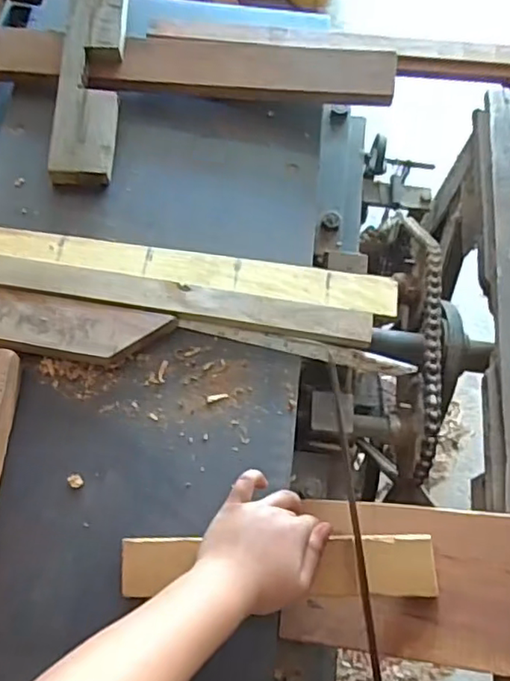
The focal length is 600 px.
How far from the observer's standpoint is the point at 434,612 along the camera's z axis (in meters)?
0.506

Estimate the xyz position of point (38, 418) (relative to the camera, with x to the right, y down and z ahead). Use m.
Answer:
(-0.220, 0.079, 0.591)

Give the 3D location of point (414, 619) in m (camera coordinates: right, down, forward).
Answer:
(0.139, 0.242, 0.509)

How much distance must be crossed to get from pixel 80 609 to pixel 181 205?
448 mm

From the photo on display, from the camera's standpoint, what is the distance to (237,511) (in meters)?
0.514

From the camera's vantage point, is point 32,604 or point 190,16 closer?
point 32,604

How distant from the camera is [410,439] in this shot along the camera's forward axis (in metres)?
0.658

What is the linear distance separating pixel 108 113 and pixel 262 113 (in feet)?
0.641

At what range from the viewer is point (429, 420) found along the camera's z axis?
62.4 centimetres

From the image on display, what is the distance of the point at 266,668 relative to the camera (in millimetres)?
507

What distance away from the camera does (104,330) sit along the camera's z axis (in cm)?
61.3

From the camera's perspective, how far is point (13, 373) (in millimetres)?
574

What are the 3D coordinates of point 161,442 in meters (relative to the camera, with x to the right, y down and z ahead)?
(-0.094, 0.103, 0.590)

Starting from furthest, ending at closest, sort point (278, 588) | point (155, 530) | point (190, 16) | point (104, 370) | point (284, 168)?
1. point (190, 16)
2. point (284, 168)
3. point (104, 370)
4. point (155, 530)
5. point (278, 588)

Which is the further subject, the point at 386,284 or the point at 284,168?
the point at 284,168

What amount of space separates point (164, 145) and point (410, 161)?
36.7 centimetres

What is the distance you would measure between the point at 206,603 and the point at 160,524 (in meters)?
0.160

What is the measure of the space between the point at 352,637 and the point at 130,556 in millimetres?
223

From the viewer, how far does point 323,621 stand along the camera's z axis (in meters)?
0.555

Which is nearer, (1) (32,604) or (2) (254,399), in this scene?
(1) (32,604)

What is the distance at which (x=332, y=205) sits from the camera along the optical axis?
80.3 cm

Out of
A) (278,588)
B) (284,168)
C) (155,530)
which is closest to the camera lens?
(278,588)

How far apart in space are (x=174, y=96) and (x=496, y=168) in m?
0.399
